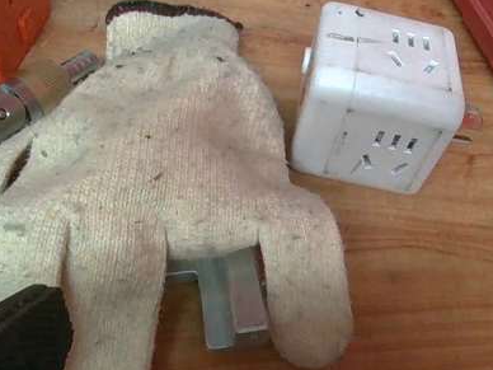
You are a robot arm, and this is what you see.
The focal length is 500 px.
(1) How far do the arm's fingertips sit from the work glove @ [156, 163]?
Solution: 0.073 m
